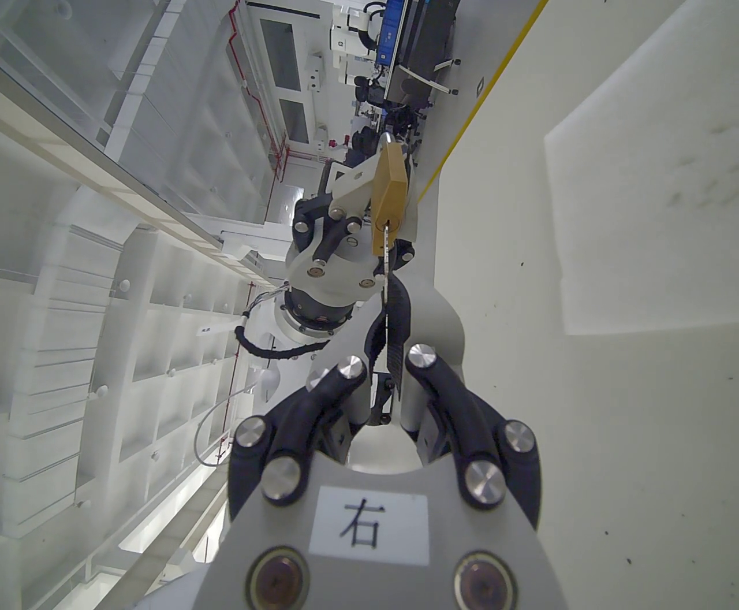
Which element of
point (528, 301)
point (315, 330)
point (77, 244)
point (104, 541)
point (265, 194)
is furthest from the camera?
point (265, 194)

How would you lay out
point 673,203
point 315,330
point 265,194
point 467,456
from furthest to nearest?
point 265,194
point 315,330
point 673,203
point 467,456

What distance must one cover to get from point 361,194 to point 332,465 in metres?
0.13

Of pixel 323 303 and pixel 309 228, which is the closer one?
pixel 309 228

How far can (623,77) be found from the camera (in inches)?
7.40

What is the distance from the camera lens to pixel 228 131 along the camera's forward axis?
14.005 ft

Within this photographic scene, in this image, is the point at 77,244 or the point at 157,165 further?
the point at 157,165

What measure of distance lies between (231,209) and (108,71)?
262.2 cm

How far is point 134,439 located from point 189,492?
4.674 feet

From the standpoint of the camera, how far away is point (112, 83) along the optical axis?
2498 millimetres

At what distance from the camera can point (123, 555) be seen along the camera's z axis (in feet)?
8.76

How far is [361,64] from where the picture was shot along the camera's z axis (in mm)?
3519

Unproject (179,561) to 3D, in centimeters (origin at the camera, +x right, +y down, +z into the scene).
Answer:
(-219.2, 307.8, 281.8)

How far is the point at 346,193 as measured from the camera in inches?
6.10

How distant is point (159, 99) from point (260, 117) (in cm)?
269.1

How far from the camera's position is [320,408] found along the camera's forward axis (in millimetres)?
76

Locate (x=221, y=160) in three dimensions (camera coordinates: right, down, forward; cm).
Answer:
(-236.8, -206.0, 427.4)

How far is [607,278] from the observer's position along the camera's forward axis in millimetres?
195

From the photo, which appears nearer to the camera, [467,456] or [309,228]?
[467,456]

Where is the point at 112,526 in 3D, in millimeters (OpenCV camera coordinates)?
(-3130, 2843, 2920)

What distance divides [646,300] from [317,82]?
20.083 ft

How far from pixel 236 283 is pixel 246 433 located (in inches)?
251.49

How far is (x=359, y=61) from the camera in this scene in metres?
3.49
